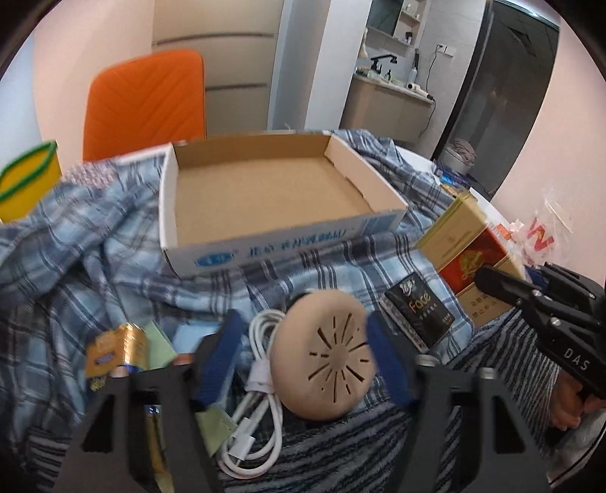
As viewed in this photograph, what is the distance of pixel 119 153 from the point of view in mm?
428

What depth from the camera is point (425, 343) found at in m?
0.155

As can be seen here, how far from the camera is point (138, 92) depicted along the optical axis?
354 millimetres

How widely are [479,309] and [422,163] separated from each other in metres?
0.438

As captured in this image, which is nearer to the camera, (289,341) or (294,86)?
(289,341)

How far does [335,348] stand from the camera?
124 millimetres

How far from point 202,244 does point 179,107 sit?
1.551 feet

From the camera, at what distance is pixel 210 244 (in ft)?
0.517

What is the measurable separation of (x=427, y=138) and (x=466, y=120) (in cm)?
136.5

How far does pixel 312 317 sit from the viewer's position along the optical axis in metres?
0.116

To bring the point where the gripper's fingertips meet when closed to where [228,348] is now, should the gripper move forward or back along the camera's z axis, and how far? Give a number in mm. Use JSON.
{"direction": "back", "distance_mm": 42}

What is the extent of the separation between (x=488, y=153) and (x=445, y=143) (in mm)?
1534

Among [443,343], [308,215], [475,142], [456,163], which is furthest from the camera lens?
[475,142]

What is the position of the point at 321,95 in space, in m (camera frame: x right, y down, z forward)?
(0.104, -0.831, 1.026)

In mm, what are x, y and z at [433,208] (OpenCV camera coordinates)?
(188, -64, 292)

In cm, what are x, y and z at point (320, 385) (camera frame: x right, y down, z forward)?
(1.0, 7.0, 11.0)

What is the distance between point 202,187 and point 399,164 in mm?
297

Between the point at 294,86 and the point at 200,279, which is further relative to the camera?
the point at 294,86

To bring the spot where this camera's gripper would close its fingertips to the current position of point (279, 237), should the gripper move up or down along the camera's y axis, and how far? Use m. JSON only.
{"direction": "up", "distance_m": 0.047}

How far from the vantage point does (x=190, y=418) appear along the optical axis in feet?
0.155

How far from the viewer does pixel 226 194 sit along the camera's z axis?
0.820 feet

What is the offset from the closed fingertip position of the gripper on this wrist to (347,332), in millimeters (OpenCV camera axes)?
(27, 12, 1)

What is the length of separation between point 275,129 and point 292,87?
0.389 meters

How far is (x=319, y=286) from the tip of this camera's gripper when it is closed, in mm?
61

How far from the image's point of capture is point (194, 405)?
5.7 cm

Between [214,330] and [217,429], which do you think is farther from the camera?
[214,330]

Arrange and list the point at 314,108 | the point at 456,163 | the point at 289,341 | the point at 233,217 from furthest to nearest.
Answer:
1. the point at 456,163
2. the point at 314,108
3. the point at 233,217
4. the point at 289,341
